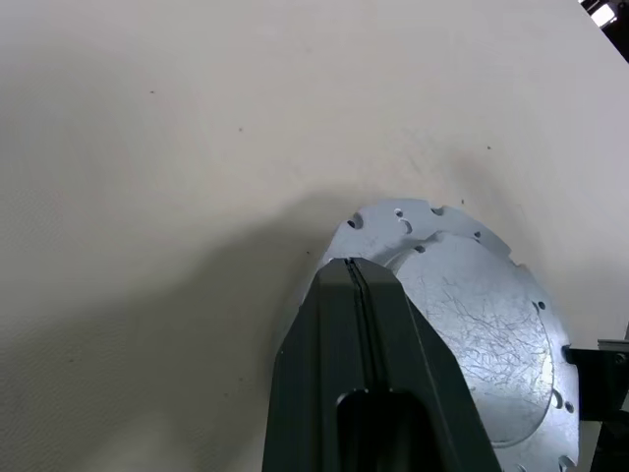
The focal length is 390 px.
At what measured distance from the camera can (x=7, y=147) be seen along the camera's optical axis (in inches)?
3.83

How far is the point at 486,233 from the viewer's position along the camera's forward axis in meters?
0.13

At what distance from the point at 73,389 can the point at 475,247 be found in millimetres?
116

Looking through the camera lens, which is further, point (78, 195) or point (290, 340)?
point (78, 195)

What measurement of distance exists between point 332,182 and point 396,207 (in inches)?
1.58

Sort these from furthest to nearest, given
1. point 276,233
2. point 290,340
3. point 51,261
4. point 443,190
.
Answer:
point 443,190
point 276,233
point 51,261
point 290,340

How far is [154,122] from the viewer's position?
119mm

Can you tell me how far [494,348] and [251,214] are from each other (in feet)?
0.27

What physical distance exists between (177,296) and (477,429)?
8.0 centimetres

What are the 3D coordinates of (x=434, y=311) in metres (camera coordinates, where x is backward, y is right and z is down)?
(-0.104, 0.032, 0.020)

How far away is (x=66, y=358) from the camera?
0.295 ft

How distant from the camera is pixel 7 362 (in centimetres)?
8.4

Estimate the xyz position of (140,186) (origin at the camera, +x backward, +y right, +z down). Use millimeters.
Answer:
(-111, -50, -15)

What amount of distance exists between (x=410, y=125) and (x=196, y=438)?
0.526 feet

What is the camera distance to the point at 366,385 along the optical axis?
0.06 meters

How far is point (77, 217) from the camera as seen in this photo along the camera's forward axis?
0.10 metres

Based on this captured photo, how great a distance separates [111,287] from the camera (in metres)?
0.10

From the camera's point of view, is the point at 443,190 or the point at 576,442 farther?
the point at 443,190

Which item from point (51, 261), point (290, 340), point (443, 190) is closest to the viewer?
point (290, 340)

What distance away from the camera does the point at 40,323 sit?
8.9 cm

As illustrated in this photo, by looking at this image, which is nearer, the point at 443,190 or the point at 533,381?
the point at 533,381

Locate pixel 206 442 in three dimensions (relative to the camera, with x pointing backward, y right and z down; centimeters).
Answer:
(-9.6, -2.7, 5.1)
